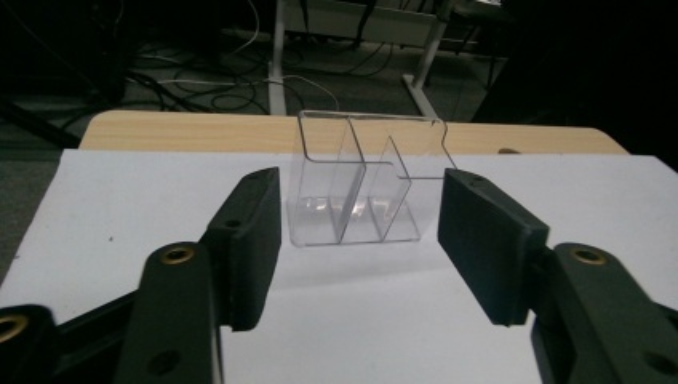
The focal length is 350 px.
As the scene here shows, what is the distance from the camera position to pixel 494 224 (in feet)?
0.277

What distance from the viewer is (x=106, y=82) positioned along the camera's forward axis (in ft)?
4.049

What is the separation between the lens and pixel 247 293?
0.076 meters

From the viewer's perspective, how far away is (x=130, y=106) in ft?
4.342

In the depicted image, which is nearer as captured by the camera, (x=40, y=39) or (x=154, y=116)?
(x=154, y=116)

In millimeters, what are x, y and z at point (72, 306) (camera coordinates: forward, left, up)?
(235, 182, -78)

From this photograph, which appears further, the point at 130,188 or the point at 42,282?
the point at 130,188

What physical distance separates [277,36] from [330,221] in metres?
1.363

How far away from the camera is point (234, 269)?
74 mm

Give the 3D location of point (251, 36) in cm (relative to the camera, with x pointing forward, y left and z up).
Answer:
(173.2, 43.9, 78.3)

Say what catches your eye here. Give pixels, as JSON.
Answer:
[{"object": "clear organizer", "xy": [357, 180]}]

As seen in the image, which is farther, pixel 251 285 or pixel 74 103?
pixel 74 103

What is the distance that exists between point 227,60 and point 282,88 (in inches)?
14.05

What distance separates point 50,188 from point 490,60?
8.302 ft

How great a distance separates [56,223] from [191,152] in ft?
0.417

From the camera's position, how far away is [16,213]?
3.094 ft

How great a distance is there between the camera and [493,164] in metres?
0.443

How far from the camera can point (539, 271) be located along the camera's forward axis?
0.075 metres
